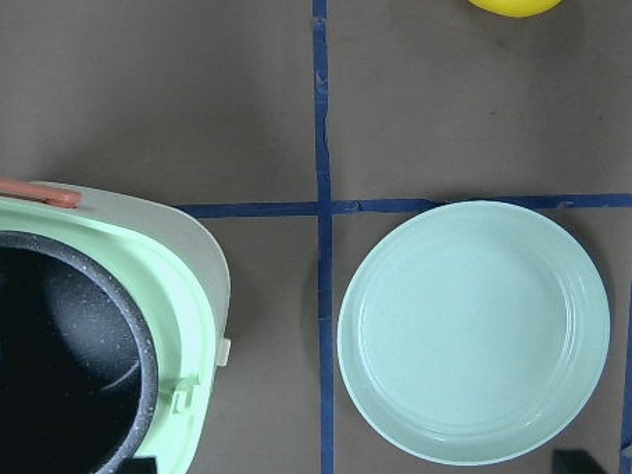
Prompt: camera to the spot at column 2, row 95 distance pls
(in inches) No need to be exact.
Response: 18 in.

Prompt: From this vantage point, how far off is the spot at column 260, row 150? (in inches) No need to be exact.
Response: 18 in.

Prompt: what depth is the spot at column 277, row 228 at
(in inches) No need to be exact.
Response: 19 in.

